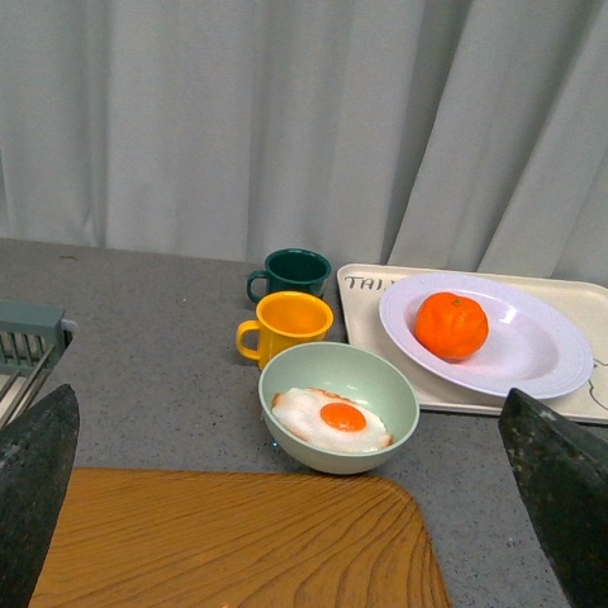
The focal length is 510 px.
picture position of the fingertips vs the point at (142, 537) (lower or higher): higher
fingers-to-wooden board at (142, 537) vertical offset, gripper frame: 24.6 centimetres down
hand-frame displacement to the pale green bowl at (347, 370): 9.3 centimetres to the right, 22.1 centimetres down and 30.8 centimetres forward
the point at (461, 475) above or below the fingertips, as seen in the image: below
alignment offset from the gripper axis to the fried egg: 6.5 centimetres to the right and 23.3 centimetres down
